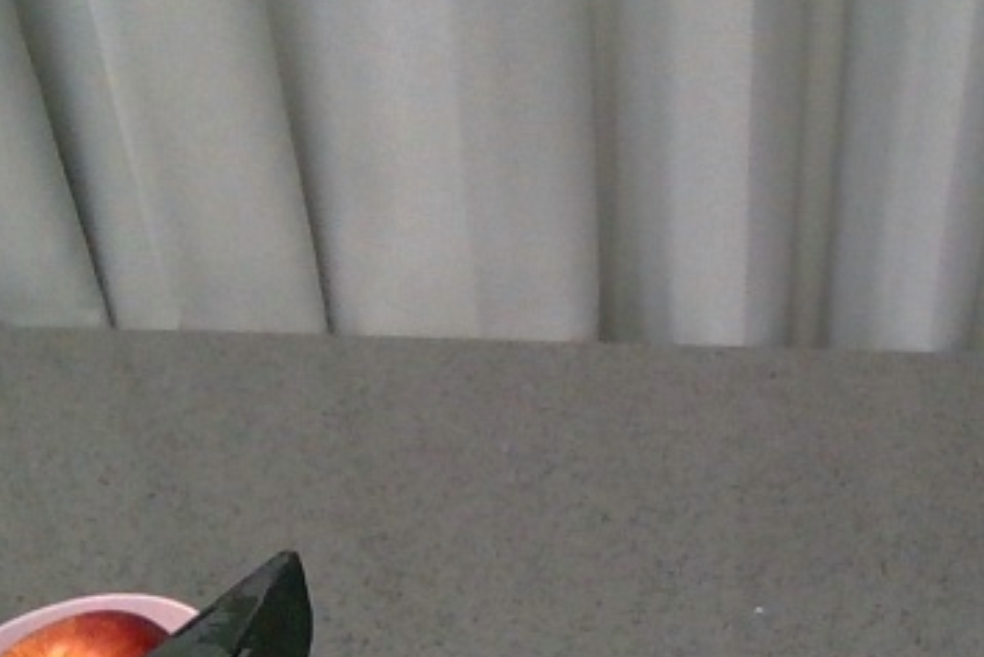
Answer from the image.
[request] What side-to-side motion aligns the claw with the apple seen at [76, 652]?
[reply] 20.1 centimetres to the left, more or less.
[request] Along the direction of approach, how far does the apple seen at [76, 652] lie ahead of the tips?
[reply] The apple seen at [76, 652]: 18.7 centimetres.
